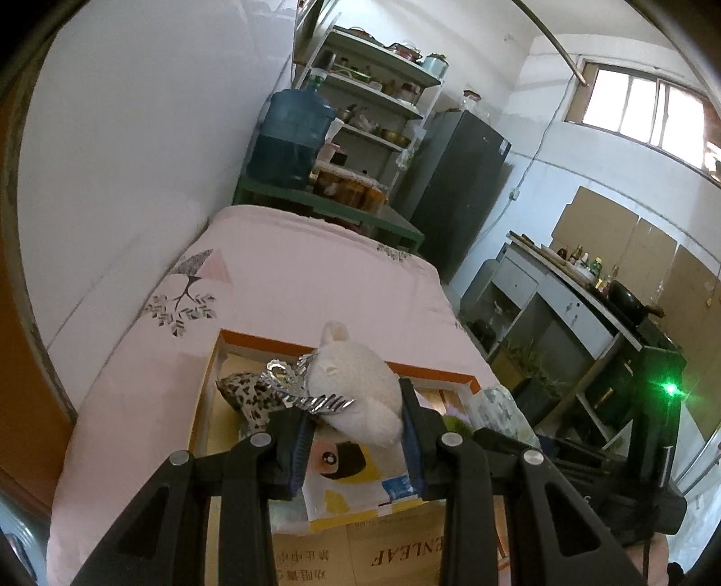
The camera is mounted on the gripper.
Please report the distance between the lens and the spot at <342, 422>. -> 0.094 m
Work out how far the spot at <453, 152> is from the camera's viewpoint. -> 1.762 m
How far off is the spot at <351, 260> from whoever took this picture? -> 0.542 m
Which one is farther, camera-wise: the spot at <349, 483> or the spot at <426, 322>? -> the spot at <426, 322>
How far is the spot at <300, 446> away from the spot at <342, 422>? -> 0.020 m
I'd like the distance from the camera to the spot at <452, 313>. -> 0.559 m
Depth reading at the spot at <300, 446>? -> 0.078 m
